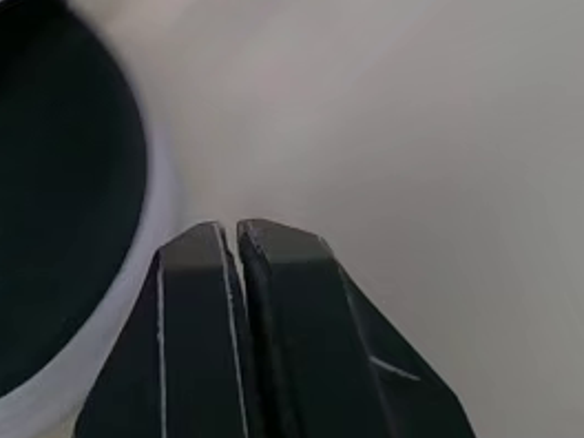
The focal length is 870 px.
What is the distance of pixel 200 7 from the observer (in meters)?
0.204

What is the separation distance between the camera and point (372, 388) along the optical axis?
0.067m

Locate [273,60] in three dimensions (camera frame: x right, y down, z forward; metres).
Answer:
(-0.005, -0.035, 0.193)

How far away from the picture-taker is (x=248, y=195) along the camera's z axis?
6.61 inches

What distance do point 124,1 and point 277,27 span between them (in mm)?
38

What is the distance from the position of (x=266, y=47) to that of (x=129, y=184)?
0.213 feet

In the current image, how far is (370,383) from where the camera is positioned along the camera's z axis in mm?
68

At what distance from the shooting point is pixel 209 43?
196mm

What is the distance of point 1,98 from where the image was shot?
0.507ft

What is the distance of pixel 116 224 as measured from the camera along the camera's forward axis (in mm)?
140

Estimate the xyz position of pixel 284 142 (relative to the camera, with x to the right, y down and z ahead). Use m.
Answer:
(-0.002, -0.016, 0.178)

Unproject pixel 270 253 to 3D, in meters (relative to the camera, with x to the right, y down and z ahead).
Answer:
(-0.002, 0.003, 0.081)

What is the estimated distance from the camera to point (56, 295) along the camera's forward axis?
0.133 metres

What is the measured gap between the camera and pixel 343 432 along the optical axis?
6.3cm
